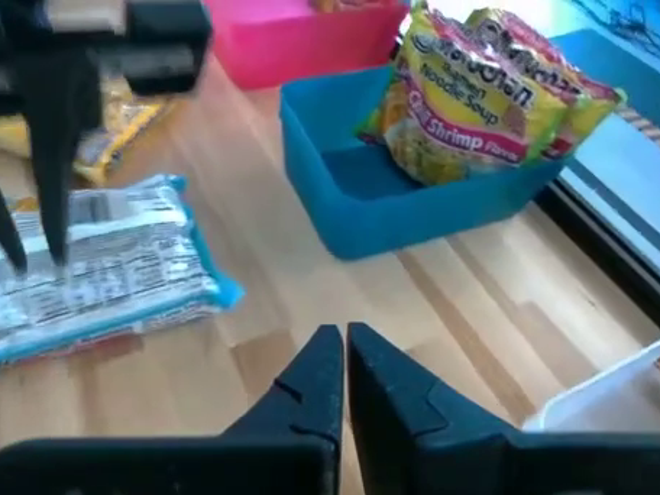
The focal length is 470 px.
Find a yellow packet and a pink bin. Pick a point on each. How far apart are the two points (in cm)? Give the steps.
Yellow packet: at (465, 117), depth ≈ 31.6 cm
Pink bin: at (282, 42), depth ≈ 40.5 cm
Gap in the image plane ≈ 15.7 cm
Depth gap = 40.5 - 31.6 = 8.9 cm
Distance = √(gap in the image plane² + depth gap²) = √(15.7² + 8.9²) = 18.0 cm
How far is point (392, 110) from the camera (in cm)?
36.2
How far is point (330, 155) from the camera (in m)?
0.389
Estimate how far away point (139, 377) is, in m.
0.265
